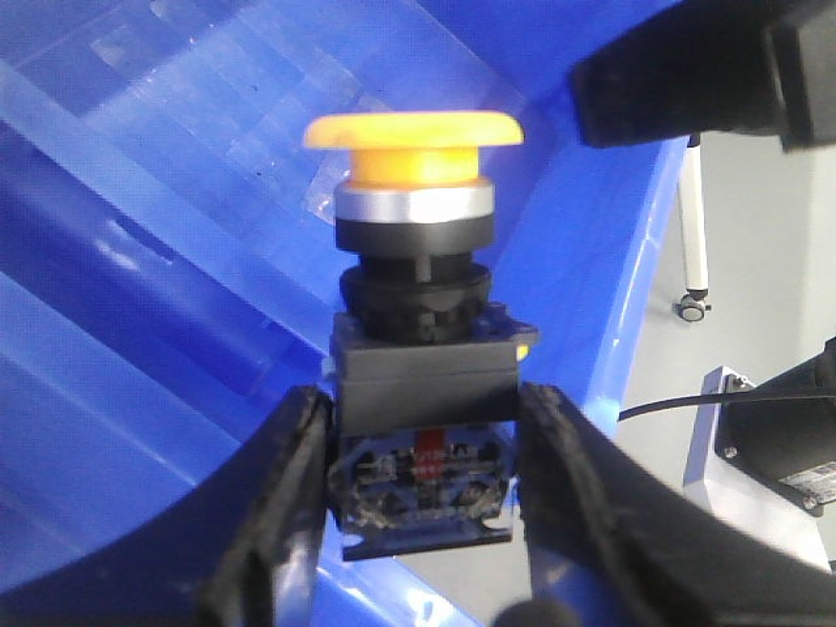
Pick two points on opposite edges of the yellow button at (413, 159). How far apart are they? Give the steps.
True size: about 1.2 cm
Edges: (412, 113), (415, 187)
Size in pixels = sqrt((415 - 412)^2 + (187 - 113)^2) = 74 px
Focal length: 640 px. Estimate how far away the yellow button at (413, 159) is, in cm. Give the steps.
Distance = focal length * true size / size in pixels = 640 * 1.2 / 74 = 10.4 cm
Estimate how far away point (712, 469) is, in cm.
47.5
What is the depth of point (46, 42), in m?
0.36
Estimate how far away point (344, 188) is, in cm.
11.1
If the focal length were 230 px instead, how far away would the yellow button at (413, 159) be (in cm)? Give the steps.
Distance = focal length * true size / size in pixels = 230 * 1.2 / 74 = 3.7 cm
